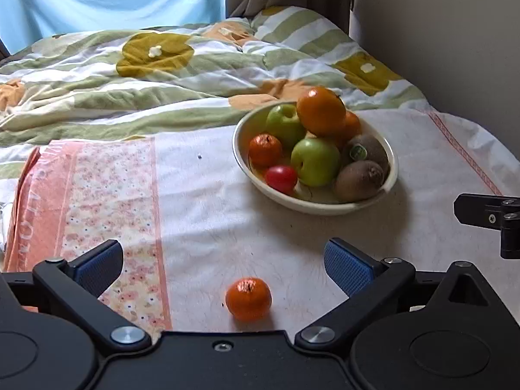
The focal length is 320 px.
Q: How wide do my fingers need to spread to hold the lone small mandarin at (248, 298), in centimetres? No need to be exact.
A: Around 4 centimetres.
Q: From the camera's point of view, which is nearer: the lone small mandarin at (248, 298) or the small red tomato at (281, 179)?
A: The lone small mandarin.
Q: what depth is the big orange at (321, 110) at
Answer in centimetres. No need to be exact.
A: Around 33 centimetres.
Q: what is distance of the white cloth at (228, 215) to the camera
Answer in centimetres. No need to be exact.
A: Around 33 centimetres.
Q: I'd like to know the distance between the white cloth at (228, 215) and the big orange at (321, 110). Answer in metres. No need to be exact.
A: Around 0.15 metres.
